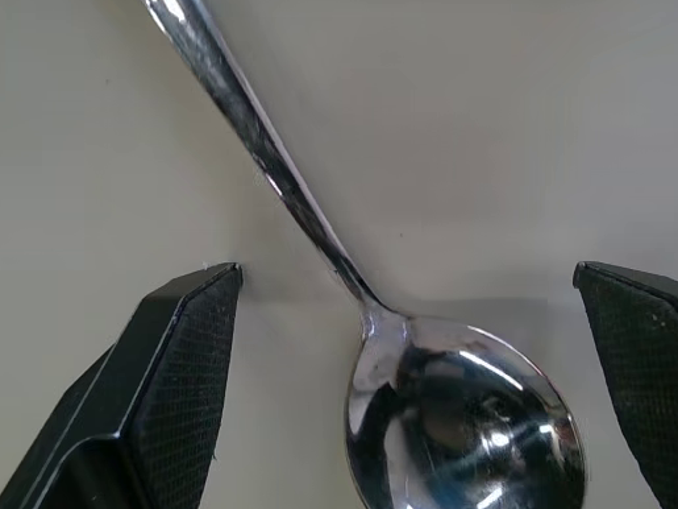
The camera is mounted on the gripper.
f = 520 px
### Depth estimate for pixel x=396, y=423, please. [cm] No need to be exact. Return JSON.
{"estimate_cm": 10}

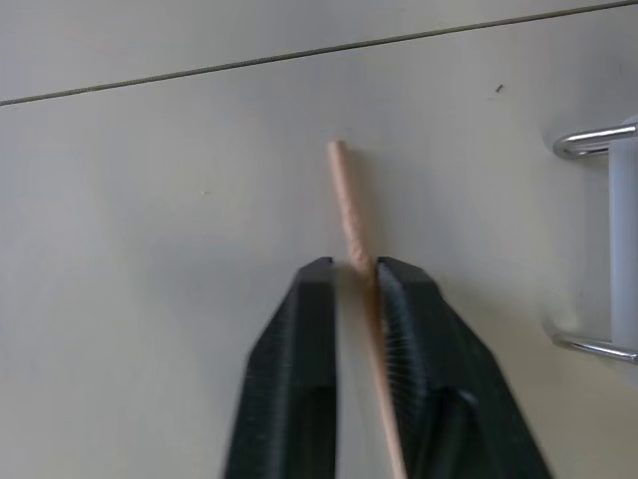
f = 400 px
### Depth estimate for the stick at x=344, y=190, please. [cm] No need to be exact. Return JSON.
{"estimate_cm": 11}

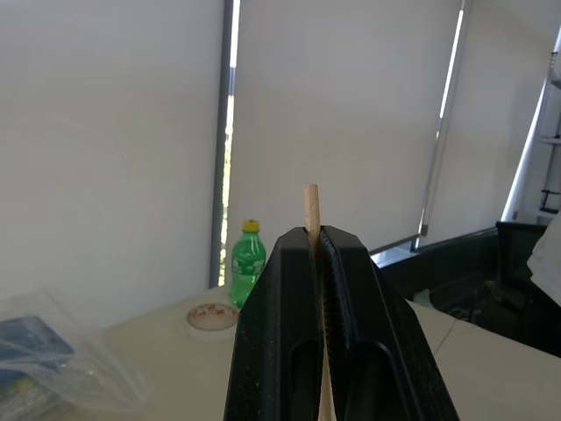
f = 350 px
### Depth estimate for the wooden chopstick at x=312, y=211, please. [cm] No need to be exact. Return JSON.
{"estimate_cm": 10}

